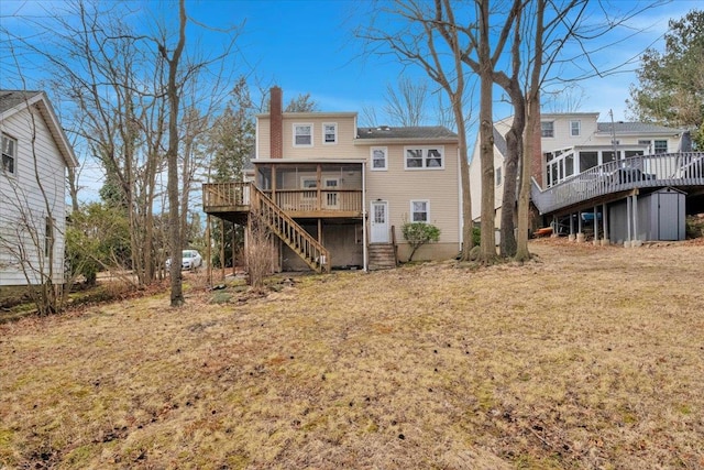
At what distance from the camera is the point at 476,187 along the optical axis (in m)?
30.1

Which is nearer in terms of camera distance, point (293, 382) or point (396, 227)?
point (293, 382)

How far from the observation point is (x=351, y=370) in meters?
4.81

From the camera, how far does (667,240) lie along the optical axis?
14797 millimetres

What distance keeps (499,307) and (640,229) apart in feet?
38.5

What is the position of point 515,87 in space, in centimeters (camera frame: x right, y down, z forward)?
(570, -514, 1423)

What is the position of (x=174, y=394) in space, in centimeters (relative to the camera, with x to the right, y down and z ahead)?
(-195, 175, 447)

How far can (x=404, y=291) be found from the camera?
9656mm

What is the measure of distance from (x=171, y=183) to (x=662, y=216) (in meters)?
16.6

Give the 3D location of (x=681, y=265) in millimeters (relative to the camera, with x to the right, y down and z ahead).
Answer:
(8132, 760, 10062)

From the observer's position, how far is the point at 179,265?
957 centimetres

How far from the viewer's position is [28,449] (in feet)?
11.6

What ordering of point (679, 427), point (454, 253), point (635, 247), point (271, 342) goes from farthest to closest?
1. point (454, 253)
2. point (635, 247)
3. point (271, 342)
4. point (679, 427)

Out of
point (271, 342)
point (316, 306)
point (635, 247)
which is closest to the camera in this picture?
point (271, 342)

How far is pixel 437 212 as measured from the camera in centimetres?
1922

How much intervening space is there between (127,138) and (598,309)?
17037mm

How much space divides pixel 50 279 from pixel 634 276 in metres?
13.7

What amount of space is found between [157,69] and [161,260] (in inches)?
283

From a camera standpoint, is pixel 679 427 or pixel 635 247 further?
pixel 635 247

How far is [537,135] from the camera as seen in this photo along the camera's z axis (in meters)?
25.5

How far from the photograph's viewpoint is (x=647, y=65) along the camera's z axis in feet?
106

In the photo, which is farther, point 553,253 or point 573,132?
point 573,132

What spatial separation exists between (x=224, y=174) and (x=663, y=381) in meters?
27.8
